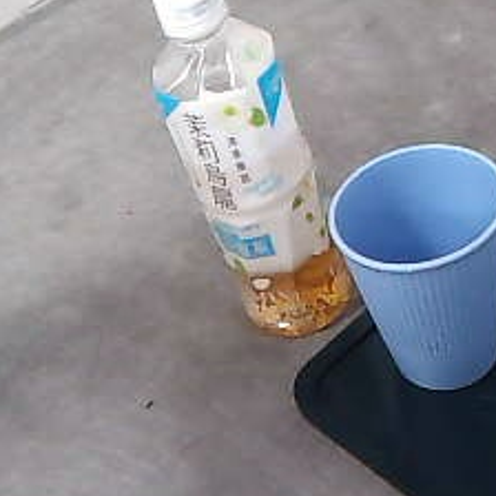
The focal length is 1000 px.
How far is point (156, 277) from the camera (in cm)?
63.6
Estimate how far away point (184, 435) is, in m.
0.55
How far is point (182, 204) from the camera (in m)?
0.68
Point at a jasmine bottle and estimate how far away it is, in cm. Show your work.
Position in the image: (244, 169)
Opposite edges: (188, 170), (302, 132)
Span in the image = √((302 − 188)² + (170 − 132)²) = 120 px
Actual span ≈ 5.9 cm
Depth = focal length × actual span ÷ span in the image = 1000 × 5.9 ÷ 120 = 49.2 cm
